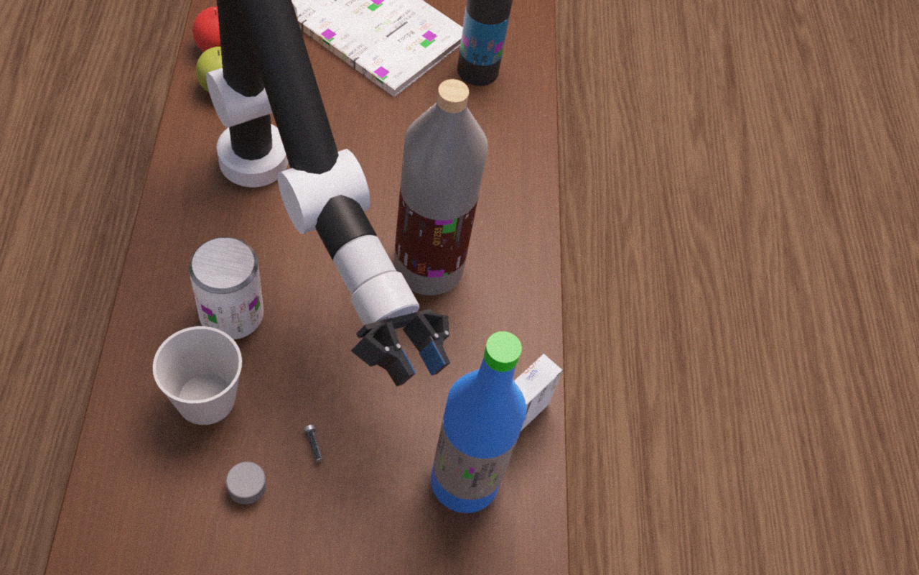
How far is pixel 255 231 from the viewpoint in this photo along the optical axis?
4.098 ft

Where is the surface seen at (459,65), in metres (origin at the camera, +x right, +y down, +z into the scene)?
(-0.001, -0.313, 1.416)

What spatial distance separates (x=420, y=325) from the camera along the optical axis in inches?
39.26

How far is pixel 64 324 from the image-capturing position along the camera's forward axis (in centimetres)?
209.0

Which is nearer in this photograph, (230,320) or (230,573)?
(230,573)

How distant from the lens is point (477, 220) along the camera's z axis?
1294mm

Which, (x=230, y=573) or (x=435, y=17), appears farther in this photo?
(x=435, y=17)

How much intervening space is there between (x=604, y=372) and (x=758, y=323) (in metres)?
0.396

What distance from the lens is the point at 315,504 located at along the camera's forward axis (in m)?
1.071

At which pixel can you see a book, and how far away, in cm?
(382,37), 143.1 cm

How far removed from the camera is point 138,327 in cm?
116.1

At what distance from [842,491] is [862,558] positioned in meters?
0.141

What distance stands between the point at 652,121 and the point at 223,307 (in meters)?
1.714

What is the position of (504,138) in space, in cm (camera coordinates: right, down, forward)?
(6.1, -20.4, 137.4)

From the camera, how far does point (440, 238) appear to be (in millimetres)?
1126

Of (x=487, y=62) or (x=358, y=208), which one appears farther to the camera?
(x=487, y=62)

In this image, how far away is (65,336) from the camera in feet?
6.813

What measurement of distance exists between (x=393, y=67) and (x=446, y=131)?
16.93 inches
